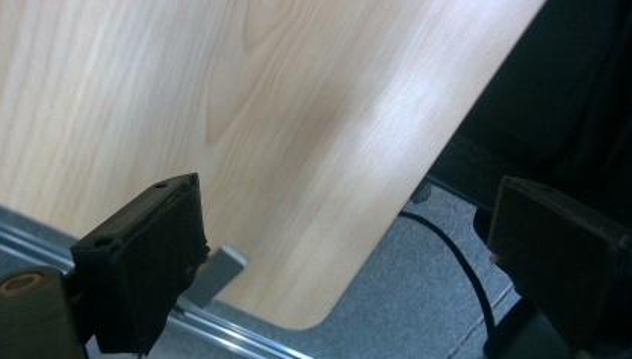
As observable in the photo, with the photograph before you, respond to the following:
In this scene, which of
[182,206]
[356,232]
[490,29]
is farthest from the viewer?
[356,232]

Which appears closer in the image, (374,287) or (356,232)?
(356,232)

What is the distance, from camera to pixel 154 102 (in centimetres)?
18.5

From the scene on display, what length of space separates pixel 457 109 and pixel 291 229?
0.123 metres

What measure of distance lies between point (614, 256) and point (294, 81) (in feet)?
0.509

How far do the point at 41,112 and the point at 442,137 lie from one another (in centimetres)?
23.2

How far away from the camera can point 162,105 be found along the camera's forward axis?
18.5cm

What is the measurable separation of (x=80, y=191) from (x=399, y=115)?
0.654 feet

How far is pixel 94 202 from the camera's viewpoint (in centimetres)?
20.4

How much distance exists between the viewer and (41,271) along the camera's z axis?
62 millimetres

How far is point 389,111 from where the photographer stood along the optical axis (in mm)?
188

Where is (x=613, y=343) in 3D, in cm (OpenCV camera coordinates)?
(5.9, 3.2, 6.5)

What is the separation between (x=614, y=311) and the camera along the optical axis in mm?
63

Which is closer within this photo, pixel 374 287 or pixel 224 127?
pixel 224 127

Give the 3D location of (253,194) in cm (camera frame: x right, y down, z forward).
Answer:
(-3.9, 0.9, 20.3)

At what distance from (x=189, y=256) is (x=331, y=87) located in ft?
0.421

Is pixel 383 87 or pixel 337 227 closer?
pixel 383 87

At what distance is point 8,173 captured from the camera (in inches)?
7.84

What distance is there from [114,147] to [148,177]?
0.026 metres

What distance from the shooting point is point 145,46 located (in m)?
0.176

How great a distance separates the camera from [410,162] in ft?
0.646

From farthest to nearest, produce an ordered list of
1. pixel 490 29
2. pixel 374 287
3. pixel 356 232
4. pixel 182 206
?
pixel 374 287 > pixel 356 232 > pixel 490 29 > pixel 182 206

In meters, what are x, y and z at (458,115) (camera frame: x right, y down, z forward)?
(0.083, -0.037, 0.189)
